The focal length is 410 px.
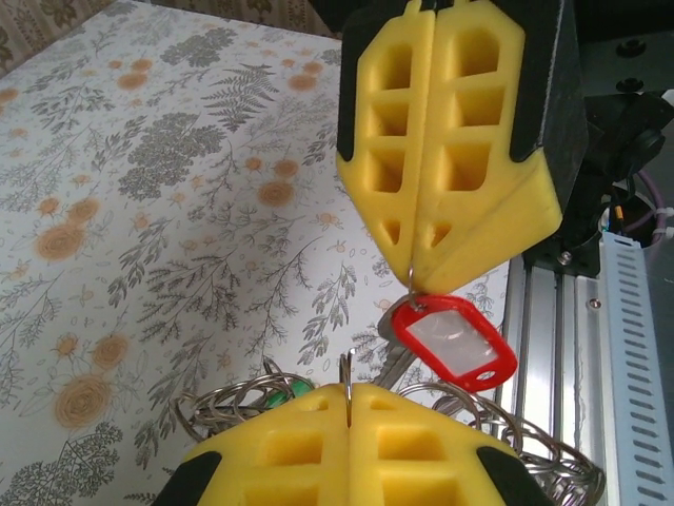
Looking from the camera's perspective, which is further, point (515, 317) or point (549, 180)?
point (515, 317)

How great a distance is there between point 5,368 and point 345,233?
31.5cm

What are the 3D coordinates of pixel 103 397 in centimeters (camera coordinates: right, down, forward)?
(-18.7, 11.4, 32.0)

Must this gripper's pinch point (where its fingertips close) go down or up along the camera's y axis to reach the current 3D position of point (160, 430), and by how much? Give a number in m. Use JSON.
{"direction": "down", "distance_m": 0.099}

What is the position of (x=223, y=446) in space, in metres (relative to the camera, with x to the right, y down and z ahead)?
(-0.019, 0.031, 0.066)

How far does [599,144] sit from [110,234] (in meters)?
0.47

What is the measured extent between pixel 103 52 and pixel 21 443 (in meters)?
0.56

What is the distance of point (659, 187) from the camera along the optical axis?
1.568ft

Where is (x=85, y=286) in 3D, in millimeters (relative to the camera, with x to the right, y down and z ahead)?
(-237, 30, 379)

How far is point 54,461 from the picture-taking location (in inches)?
11.56

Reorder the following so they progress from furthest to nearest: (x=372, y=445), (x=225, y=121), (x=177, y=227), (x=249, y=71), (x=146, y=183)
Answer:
(x=249, y=71)
(x=225, y=121)
(x=146, y=183)
(x=177, y=227)
(x=372, y=445)

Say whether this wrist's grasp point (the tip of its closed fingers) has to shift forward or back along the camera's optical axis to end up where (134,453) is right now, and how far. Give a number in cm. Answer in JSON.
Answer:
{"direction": "forward", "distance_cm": 20.4}

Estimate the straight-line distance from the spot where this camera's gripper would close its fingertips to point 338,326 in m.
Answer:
0.27

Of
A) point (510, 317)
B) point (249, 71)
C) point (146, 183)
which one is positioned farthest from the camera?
point (249, 71)

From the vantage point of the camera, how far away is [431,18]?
0.298 feet

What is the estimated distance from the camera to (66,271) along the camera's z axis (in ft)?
1.27

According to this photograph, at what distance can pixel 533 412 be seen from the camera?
323 mm

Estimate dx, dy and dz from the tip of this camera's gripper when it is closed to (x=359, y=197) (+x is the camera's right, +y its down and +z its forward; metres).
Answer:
(0.003, -0.049, 0.010)

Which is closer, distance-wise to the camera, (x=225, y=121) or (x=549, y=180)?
(x=549, y=180)

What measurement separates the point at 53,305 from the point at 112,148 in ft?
0.70

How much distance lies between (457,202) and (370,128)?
1.19 inches

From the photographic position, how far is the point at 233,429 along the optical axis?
0.235ft

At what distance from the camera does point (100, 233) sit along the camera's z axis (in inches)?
16.34

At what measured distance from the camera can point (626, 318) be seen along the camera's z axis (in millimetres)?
375

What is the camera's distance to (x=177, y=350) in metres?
0.34

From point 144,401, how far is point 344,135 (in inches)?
11.91
